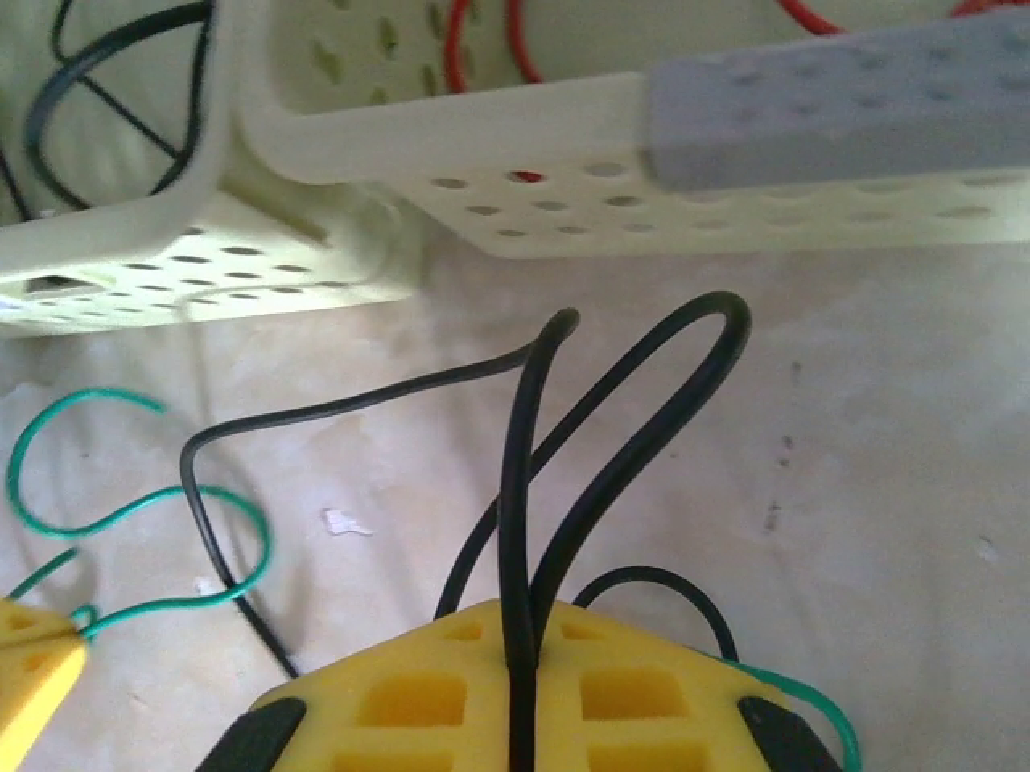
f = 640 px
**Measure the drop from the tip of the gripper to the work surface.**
I'd estimate 6.1 cm.

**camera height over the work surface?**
It's 15.2 cm up.

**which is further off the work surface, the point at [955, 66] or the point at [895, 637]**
It's the point at [955, 66].

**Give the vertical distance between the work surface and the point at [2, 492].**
Its height is 0.0 cm.

